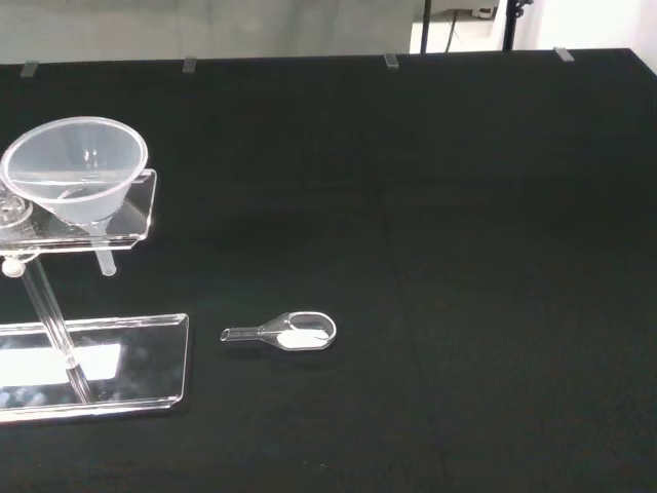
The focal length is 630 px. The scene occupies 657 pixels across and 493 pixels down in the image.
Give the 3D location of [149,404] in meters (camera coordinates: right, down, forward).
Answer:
(-0.154, 0.132, 0.533)

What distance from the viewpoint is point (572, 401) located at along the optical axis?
552 millimetres

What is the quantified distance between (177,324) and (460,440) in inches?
10.91

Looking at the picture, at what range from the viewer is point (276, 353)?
57.5cm

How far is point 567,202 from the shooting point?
75.0 centimetres

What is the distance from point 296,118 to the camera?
86.1cm

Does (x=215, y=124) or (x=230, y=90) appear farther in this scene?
(x=230, y=90)

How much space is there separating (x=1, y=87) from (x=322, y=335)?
627 mm

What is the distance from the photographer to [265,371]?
562 mm

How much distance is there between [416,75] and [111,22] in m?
0.622

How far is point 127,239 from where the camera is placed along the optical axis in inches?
16.35

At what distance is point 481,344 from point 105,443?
0.340 meters

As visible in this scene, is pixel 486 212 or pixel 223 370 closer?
pixel 223 370

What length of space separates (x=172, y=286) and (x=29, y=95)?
43.6 centimetres

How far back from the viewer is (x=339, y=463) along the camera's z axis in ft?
1.644

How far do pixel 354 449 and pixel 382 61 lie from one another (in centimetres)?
66.4

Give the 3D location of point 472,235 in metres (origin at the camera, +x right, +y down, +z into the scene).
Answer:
(0.158, -0.013, 0.702)

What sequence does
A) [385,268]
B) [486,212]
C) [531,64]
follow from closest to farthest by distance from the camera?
[385,268] < [486,212] < [531,64]

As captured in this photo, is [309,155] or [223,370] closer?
[223,370]

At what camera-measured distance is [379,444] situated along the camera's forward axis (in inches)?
20.27

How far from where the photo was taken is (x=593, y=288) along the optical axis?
2.134 ft

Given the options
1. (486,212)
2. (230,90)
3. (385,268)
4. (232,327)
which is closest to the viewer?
(232,327)

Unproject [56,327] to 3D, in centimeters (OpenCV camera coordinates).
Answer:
(-22.4, 6.5, 51.5)
